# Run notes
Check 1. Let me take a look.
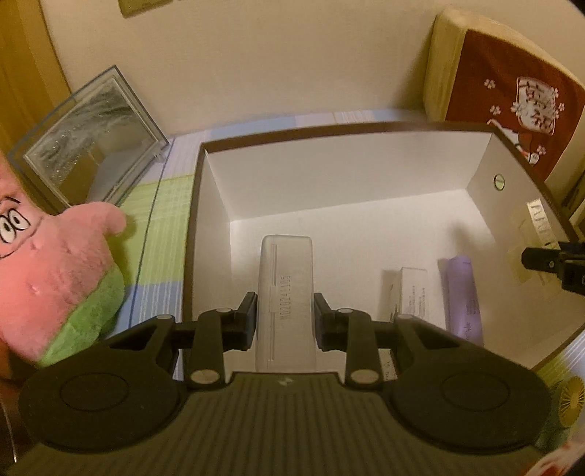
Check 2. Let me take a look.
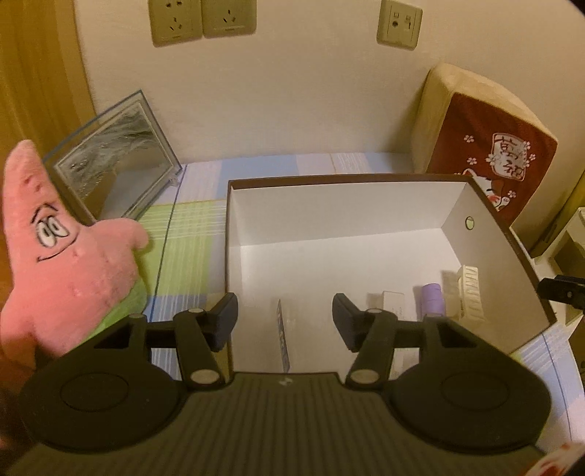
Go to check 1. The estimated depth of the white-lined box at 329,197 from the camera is three hundred sixteen millimetres.
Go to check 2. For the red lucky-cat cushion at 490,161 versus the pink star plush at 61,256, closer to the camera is the pink star plush.
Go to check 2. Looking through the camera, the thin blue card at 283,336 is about three hundred four millimetres away.
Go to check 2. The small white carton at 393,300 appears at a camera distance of two hundred ninety-three millimetres.
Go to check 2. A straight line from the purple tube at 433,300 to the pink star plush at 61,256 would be four hundred twenty-one millimetres long.
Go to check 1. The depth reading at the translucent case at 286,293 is one hundred thirty-eight millimetres.
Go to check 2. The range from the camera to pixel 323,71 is four hundred twenty-three millimetres.
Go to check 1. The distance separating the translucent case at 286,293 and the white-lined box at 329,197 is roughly one hundred ninety-eight millimetres.
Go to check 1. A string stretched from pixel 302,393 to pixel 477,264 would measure three hundred thirteen millimetres.
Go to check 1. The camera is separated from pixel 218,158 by two hundred forty-nine millimetres.
